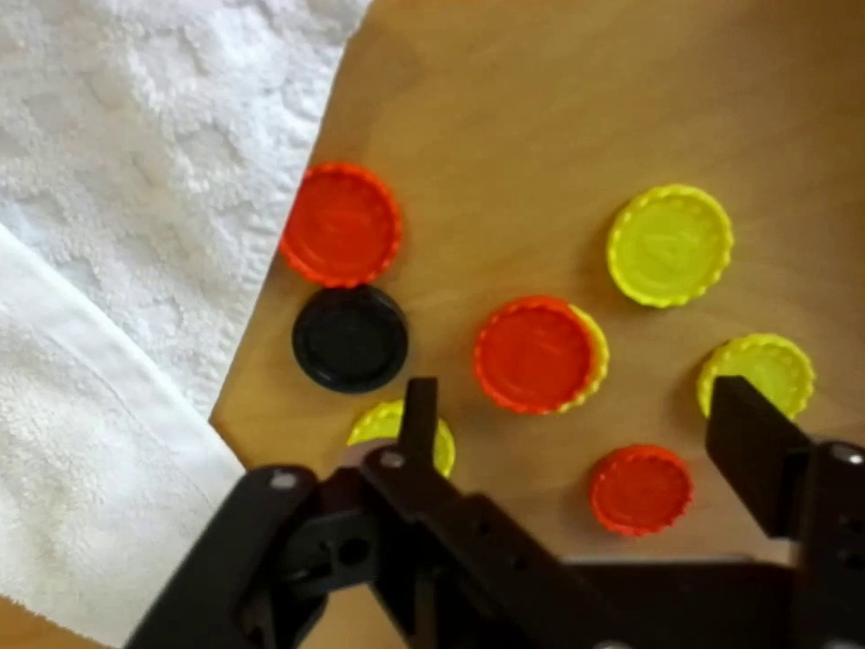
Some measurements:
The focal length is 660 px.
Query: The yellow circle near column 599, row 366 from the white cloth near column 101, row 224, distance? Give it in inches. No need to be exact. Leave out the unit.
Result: 5
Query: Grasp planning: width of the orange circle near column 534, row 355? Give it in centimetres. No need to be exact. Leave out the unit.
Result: 3
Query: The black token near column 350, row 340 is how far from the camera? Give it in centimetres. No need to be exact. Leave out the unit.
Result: 18
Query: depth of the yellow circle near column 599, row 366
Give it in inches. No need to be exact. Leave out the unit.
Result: 7
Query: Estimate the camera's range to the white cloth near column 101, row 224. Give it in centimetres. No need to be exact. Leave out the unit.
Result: 16
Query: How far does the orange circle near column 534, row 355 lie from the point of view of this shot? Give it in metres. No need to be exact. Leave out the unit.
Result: 0.18
